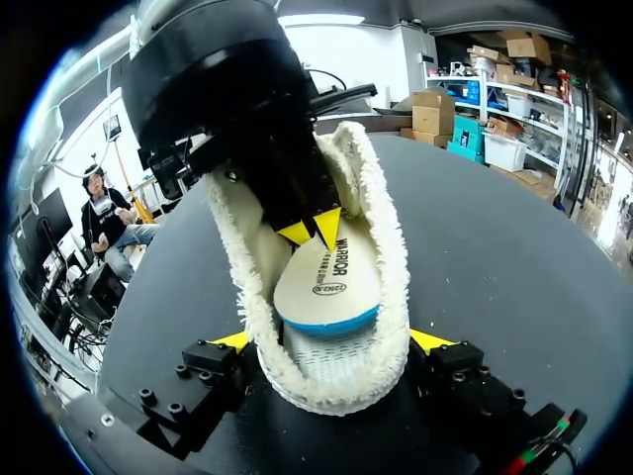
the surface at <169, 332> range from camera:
12 centimeters
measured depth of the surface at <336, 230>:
14 centimeters
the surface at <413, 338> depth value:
8 centimeters
